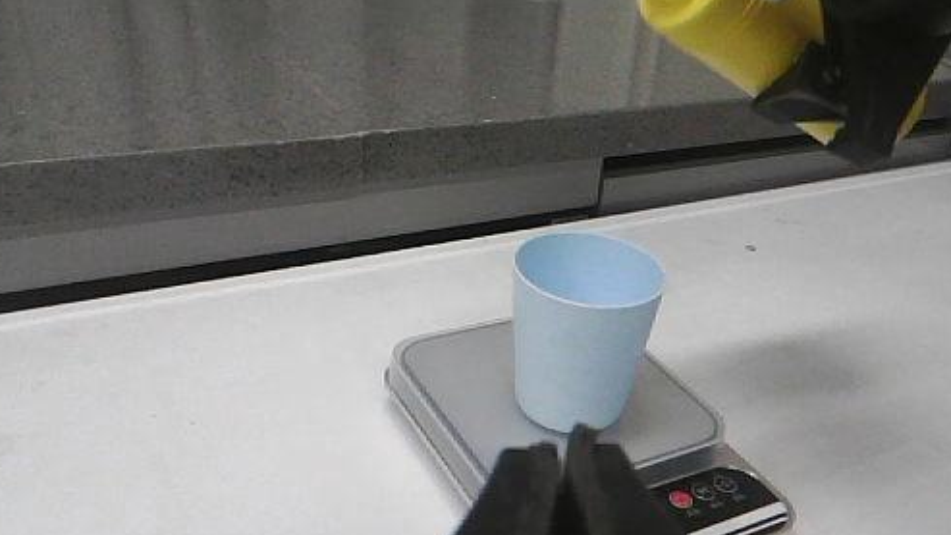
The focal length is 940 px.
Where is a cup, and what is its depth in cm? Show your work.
Pixel: (589, 288)
Endpoints: (514, 332), (649, 332)
Apparent span = 649 − 514 = 135 px
True span ≈ 6.5 cm
Distance from the camera = focal length × true span / apparent span = 940 × 6.5 / 135 = 45.3 cm
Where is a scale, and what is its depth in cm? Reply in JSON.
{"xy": [448, 379], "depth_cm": 50.1}
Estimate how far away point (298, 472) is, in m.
0.48
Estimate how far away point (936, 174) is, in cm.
99.6
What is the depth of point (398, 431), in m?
0.52
